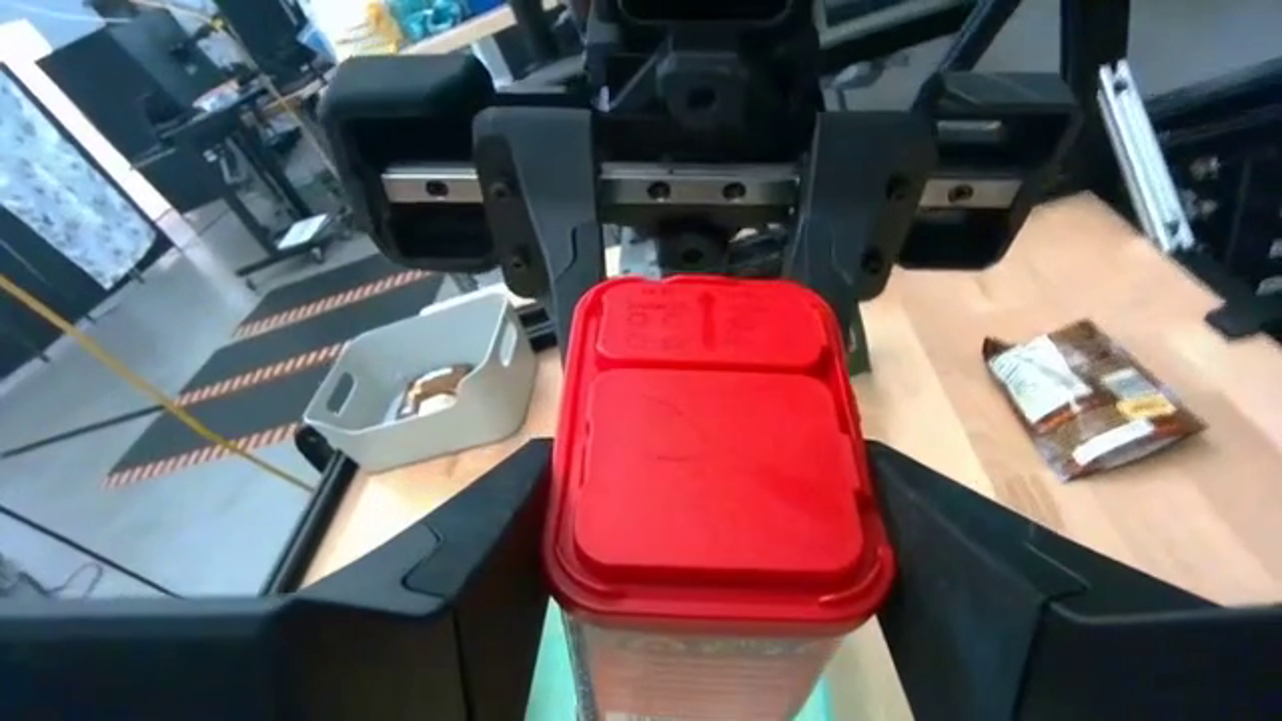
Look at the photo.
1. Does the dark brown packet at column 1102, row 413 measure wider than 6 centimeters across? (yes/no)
yes
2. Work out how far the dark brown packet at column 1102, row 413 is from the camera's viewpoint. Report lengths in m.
0.382 meters
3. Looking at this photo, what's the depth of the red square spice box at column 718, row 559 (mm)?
78 millimeters
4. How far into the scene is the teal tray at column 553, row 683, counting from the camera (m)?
0.392 meters
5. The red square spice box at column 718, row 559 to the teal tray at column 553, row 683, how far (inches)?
14.3 inches
